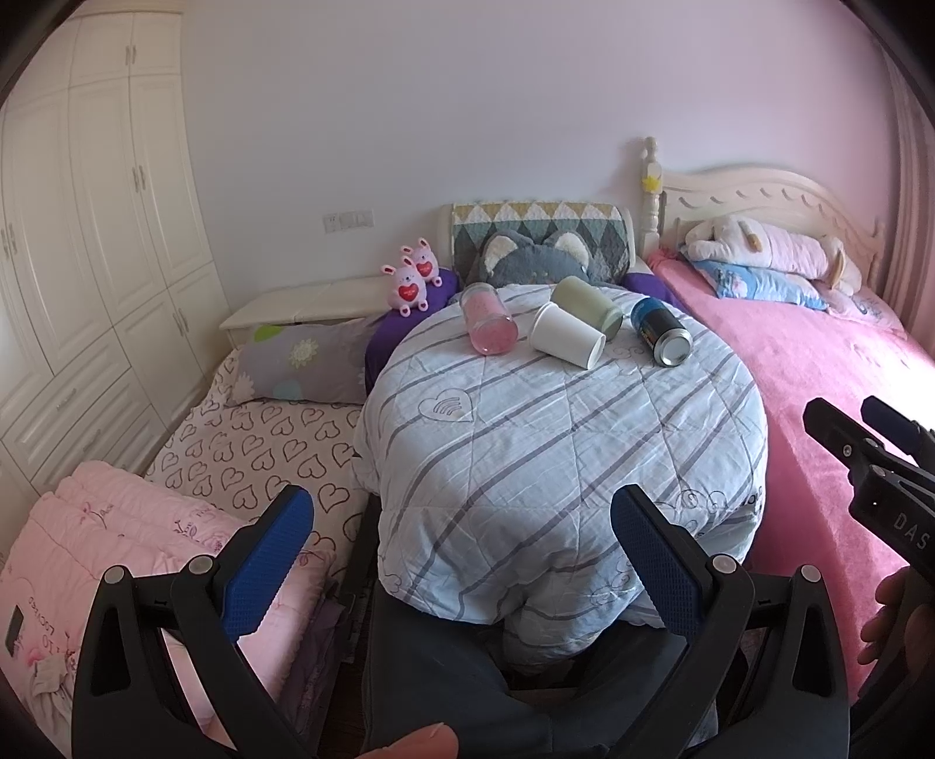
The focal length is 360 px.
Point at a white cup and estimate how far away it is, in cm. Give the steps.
Pixel: (556, 333)
Edge pixels: (534, 320), (601, 354)
Size in pixels = √((601 - 534)² + (354 - 320)²) = 75 px
Real size ≈ 10.1 cm
Depth = focal length · real size / size in pixels = 360 · 10.1 / 75 = 48.5 cm
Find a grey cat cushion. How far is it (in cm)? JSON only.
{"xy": [511, 259], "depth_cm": 115.2}
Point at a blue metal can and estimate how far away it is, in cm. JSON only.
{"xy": [670, 344], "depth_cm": 43.1}
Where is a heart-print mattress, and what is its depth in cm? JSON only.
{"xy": [235, 457], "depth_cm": 98.1}
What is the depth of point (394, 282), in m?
0.975
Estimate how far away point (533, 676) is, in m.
0.422
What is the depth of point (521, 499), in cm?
31.7
